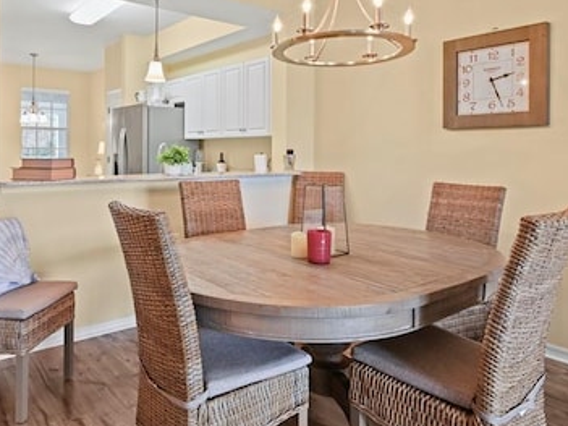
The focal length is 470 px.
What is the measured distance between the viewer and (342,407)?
7.38ft

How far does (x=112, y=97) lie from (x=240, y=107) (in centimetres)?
222

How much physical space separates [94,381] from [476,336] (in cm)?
188

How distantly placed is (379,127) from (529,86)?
1050mm

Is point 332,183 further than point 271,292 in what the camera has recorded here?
Yes

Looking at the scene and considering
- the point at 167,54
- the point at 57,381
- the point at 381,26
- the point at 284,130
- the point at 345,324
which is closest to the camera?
the point at 345,324

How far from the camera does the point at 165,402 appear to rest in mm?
1481

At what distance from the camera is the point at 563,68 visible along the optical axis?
2848 millimetres

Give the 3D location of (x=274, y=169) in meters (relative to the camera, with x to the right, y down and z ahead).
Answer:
(-0.12, -0.44, 4.57)

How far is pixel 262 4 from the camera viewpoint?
3642mm

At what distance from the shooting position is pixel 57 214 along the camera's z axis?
2717 millimetres

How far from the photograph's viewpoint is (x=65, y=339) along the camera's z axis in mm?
2339

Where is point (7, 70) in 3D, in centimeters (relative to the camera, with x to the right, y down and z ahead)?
(-467, -239, 716)

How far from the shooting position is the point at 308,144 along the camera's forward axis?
4.21 m

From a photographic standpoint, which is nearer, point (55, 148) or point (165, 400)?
point (165, 400)

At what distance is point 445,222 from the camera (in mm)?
2826

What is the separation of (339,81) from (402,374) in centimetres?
282

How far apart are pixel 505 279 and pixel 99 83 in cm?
815

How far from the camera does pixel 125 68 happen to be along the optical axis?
560 centimetres

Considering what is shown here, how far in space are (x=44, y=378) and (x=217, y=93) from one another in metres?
3.74

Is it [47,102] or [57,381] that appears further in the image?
[47,102]

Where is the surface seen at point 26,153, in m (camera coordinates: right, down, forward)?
(-4.49, -1.03, 7.59)

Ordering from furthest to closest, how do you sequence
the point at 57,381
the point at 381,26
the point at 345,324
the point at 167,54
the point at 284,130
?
the point at 167,54
the point at 284,130
the point at 57,381
the point at 381,26
the point at 345,324
